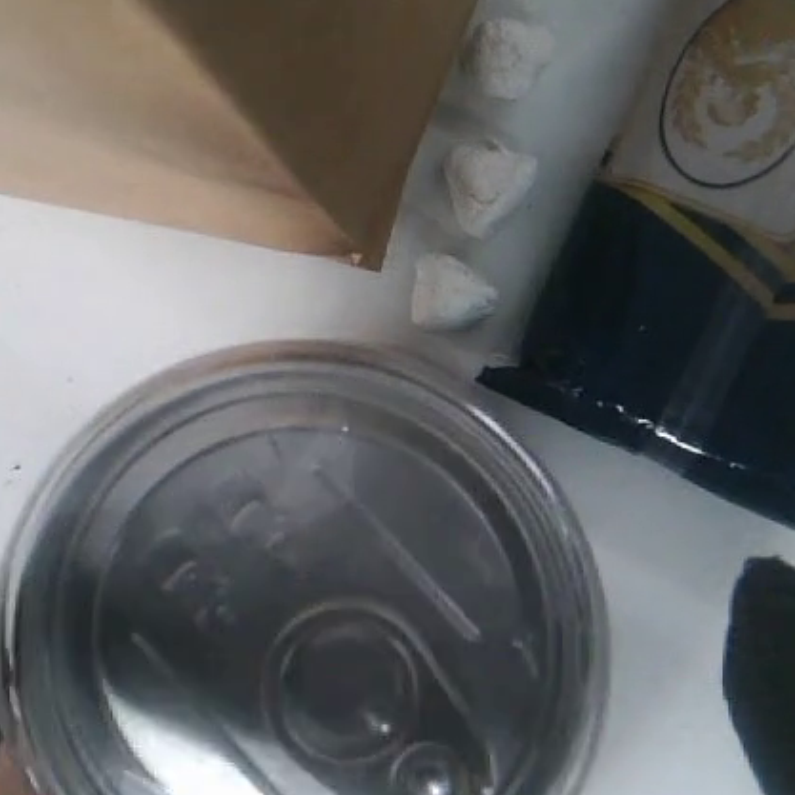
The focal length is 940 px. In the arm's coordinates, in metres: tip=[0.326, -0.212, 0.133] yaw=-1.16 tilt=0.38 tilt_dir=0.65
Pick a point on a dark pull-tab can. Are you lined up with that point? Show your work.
Dark pull-tab can: at (298, 630)
Going straight down, the gripper lands at: (367, 627)
Gap right in the image ≈ -0.009 m
Gap up in the image ≈ 0.000 m
Image right, in the arm's axes = (cos(yaw), sin(yaw)) = (cos(-1.16), sin(-1.16)) = (0.399, -0.917)
Image up, in the arm's axes = (-sin(yaw), cos(yaw)) = (0.917, 0.399)
Move = gap right * image right + gap up * image up = -0.009 * (0.399, -0.917) + 0.000 * (0.917, 0.399) = (-0.004, 0.008) m
Goal = tip + move = (0.326, -0.212) + (-0.004, 0.008) = (0.322, -0.204) m
Distance to move = sqrt((-0.004)^2 + 0.008^2) = 0.009 m
Lined up (within 0.02 m)? 0.009 < 0.02, so yes
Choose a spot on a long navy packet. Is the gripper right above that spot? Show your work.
Long navy packet: at (719, 344)
Going straight down, the gripper lands at: (367, 627)
Gap right in the image ≈ 0.069 m
Gap up in the image ≈ 0.040 m
Image right, in the arm's axes = (cos(yaw), sin(yaw)) = (cos(-1.16), sin(-1.16)) = (0.399, -0.917)
Image up, in the arm's axes = (-sin(yaw), cos(yaw)) = (0.917, 0.399)
Move = gap right * image right + gap up * image up = 0.069 * (0.399, -0.917) + 0.040 * (0.917, 0.399) = (0.064, -0.047) m
Goal = tip + move = (0.326, -0.212) + (0.064, -0.047) = (0.390, -0.259) m
Distance to move = sqrt(0.064^2 + (-0.047)^2) = 0.079 m
Lined up (within 0.02 m)? 0.079 >= 0.02, so no
